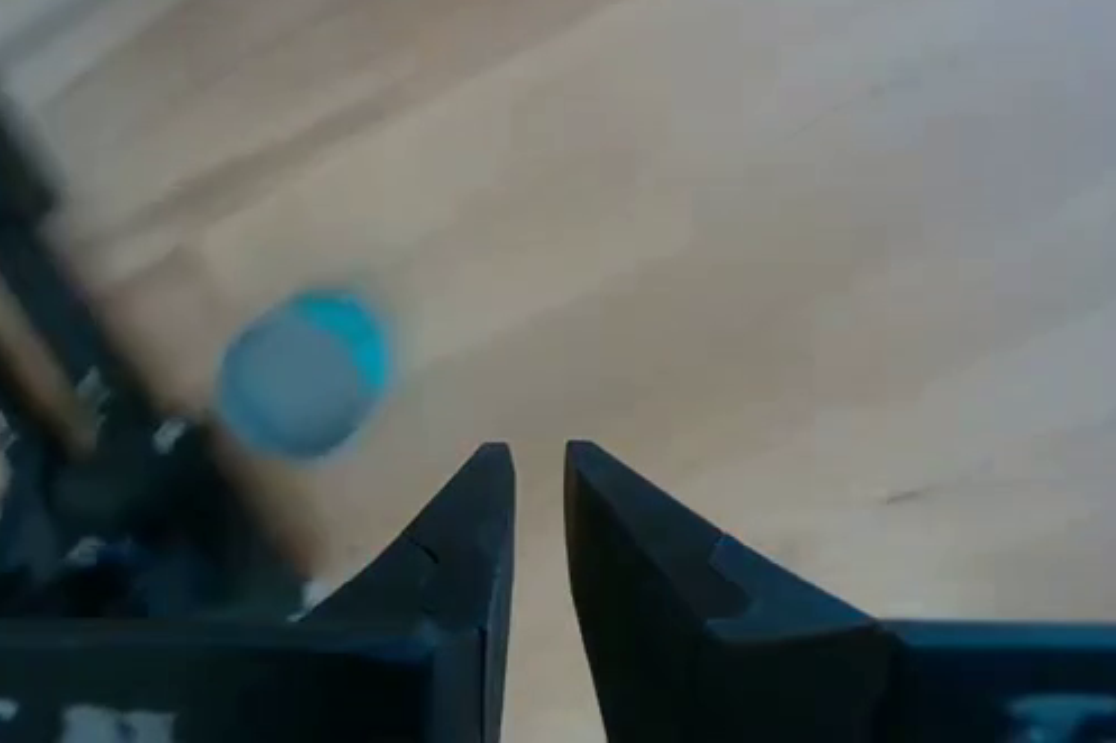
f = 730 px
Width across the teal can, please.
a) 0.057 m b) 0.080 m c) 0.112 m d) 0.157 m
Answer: b
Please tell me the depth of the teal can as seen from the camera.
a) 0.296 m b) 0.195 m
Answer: a
